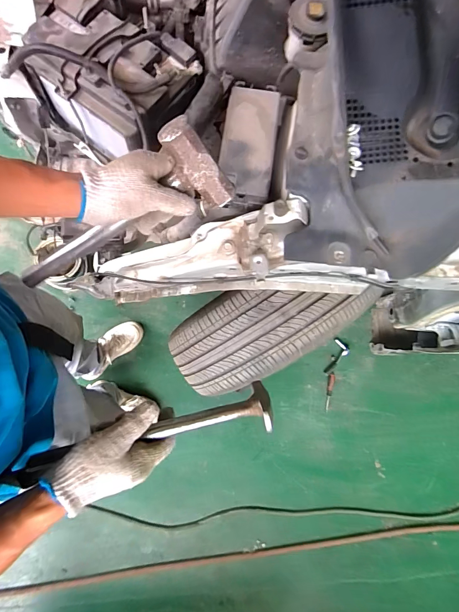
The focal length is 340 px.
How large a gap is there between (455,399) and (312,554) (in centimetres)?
79.0

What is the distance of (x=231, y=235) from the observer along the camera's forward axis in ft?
1.727

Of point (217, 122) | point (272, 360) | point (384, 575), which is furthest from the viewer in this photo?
point (384, 575)

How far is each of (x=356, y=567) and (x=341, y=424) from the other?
1.575 ft

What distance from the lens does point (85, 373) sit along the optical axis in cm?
109.5

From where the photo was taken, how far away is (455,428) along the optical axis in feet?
4.268

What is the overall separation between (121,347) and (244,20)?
3.343ft

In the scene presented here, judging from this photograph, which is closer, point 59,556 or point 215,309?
point 215,309

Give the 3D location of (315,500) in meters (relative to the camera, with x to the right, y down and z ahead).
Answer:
(0.311, 0.708, 1.234)

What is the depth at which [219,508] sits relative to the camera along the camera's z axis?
4.012ft

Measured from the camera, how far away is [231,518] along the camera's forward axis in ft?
4.003

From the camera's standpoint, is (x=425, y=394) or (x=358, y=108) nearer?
(x=358, y=108)

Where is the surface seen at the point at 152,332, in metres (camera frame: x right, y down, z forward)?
(-0.305, 0.107, 1.350)

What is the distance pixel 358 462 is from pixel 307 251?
42.94 inches

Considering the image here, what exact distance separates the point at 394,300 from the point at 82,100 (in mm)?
947

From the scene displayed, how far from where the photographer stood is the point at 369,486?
48.94 inches

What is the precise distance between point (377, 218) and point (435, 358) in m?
1.119

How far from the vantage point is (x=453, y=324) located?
84.1 centimetres

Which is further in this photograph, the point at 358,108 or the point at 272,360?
the point at 272,360

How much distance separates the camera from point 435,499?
1230 mm

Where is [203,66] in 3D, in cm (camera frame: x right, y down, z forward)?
(-4.5, -42.3, 59.9)

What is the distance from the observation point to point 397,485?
4.081 ft

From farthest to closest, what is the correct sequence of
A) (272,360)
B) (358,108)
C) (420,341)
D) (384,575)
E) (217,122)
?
(384,575)
(420,341)
(272,360)
(217,122)
(358,108)
